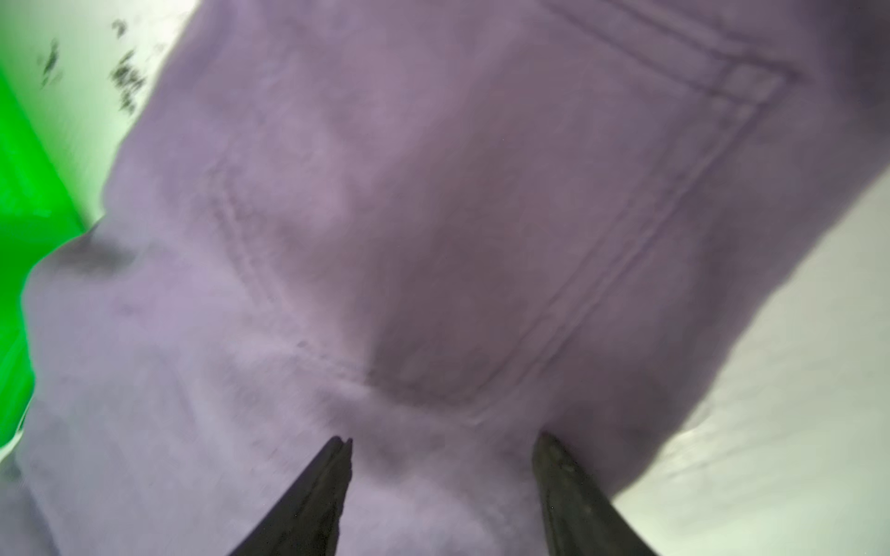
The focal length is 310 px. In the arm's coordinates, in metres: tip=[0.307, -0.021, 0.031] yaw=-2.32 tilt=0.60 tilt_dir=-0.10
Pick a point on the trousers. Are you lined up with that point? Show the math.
Trousers: at (433, 217)
Going straight down, the gripper lands at: (458, 433)
Gap right in the picture ≈ -0.007 m
Gap up in the picture ≈ 0.069 m
Picture right, in the arm's axes = (cos(yaw), sin(yaw)) = (cos(-2.32), sin(-2.32)) = (-0.681, -0.732)
Picture up, in the arm's axes = (-sin(yaw), cos(yaw)) = (0.732, -0.681)
Move = gap right × picture right + gap up × picture up = -0.007 × (-0.681, -0.732) + 0.069 × (0.732, -0.681) = (0.055, -0.042) m
New position = tip + move = (0.307, -0.021) + (0.055, -0.042) = (0.362, -0.063) m
Distance to move = √(0.055² + (-0.042)²) = 0.069 m
Lined up (within 0.02 m)? 0.069 ≥ 0.02, so no
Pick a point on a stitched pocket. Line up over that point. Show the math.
Stitched pocket: at (482, 251)
Going straight down, the gripper lands at: (458, 433)
Gap right in the picture ≈ 0.008 m
Gap up in the picture ≈ 0.058 m
Picture right, in the arm's axes = (cos(yaw), sin(yaw)) = (cos(-2.32), sin(-2.32)) = (-0.681, -0.732)
Picture up, in the arm's axes = (-sin(yaw), cos(yaw)) = (0.732, -0.681)
Move = gap right × picture right + gap up × picture up = 0.008 × (-0.681, -0.732) + 0.058 × (0.732, -0.681) = (0.037, -0.045) m
New position = tip + move = (0.307, -0.021) + (0.037, -0.045) = (0.344, -0.066) m
Distance to move = √(0.037² + (-0.045)²) = 0.058 m
Lined up before the move (within 0.02 m)? 0.058 ≥ 0.02, so no
